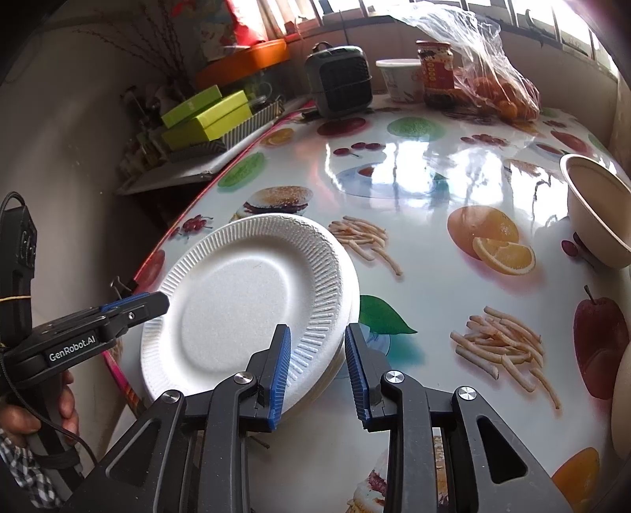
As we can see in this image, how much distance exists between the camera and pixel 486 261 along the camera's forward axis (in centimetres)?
14.3

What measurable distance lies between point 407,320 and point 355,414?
6.4cm

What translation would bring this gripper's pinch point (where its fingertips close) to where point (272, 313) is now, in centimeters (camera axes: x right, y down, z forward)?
(-2.9, -0.7, 2.4)

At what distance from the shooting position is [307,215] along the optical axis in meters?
0.23

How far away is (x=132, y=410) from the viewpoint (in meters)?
0.15

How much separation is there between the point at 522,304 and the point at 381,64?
47.2cm

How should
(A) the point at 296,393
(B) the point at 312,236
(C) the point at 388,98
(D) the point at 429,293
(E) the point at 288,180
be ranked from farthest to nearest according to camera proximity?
(C) the point at 388,98, (E) the point at 288,180, (B) the point at 312,236, (D) the point at 429,293, (A) the point at 296,393

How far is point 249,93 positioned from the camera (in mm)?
544

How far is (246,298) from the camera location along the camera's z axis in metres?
0.17

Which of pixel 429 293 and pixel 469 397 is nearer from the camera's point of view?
pixel 469 397

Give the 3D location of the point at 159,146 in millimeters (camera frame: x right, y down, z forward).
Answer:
(-518, -405, 609)

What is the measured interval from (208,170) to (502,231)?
0.49 metres

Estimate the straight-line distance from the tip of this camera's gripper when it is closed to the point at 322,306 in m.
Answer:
0.02

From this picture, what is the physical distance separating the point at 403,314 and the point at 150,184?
752mm

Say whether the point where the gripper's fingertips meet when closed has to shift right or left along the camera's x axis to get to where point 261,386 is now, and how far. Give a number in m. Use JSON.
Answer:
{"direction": "left", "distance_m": 0.019}

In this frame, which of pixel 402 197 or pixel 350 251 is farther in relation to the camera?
pixel 402 197

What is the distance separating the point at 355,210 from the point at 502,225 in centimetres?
13.3

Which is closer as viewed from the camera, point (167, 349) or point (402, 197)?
point (167, 349)

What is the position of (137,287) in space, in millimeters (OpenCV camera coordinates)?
(-233, 26, 256)

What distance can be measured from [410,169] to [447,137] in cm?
10.8

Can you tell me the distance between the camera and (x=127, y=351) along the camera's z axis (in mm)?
193

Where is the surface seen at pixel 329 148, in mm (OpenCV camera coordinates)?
(20, -165, 307)

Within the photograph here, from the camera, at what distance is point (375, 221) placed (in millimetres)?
197

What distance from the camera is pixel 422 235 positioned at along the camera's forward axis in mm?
174

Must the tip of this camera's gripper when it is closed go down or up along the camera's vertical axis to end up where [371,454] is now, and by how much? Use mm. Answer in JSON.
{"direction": "down", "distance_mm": 61}

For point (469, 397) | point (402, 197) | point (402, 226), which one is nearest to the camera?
point (469, 397)

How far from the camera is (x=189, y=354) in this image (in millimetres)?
155
